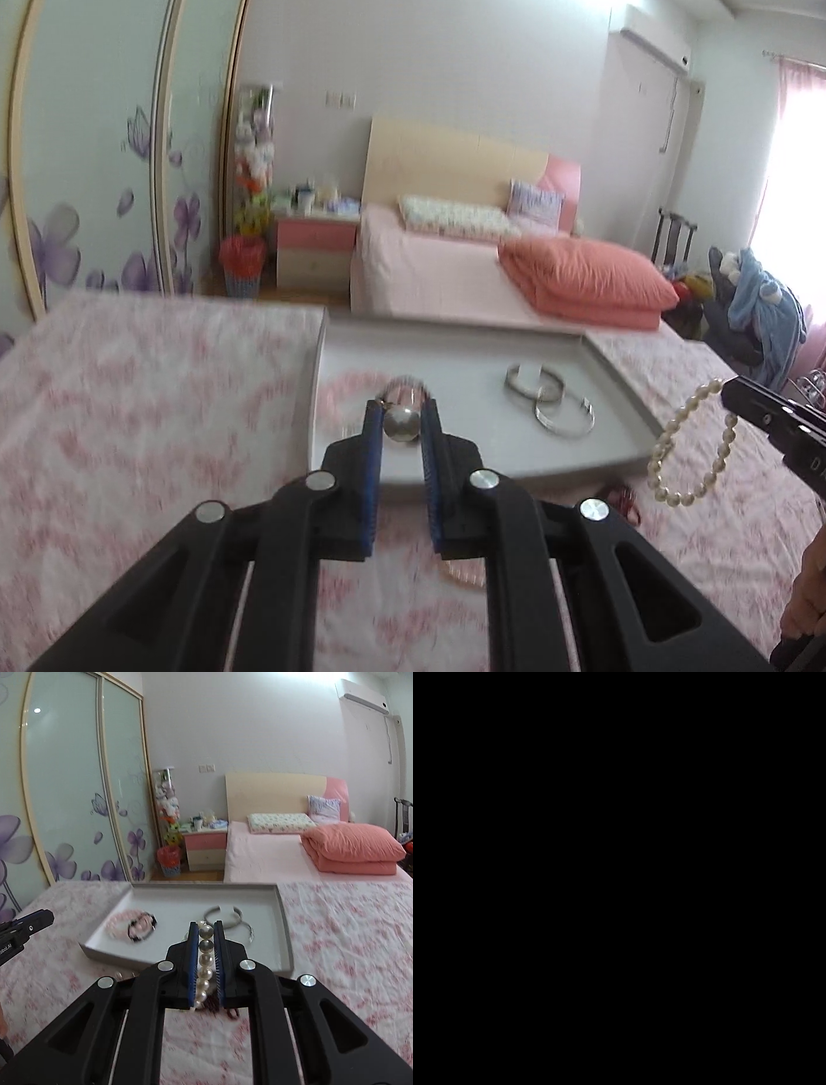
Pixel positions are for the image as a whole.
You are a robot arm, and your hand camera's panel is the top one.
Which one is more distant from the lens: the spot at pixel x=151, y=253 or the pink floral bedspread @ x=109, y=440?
spot at pixel x=151, y=253
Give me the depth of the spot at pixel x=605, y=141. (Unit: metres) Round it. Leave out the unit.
2.15
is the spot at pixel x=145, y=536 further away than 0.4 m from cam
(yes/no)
No
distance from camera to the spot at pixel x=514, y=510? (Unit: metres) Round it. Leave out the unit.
0.06
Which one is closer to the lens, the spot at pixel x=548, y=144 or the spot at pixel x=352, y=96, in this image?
spot at pixel x=352, y=96
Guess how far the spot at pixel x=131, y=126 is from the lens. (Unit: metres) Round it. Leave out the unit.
0.80
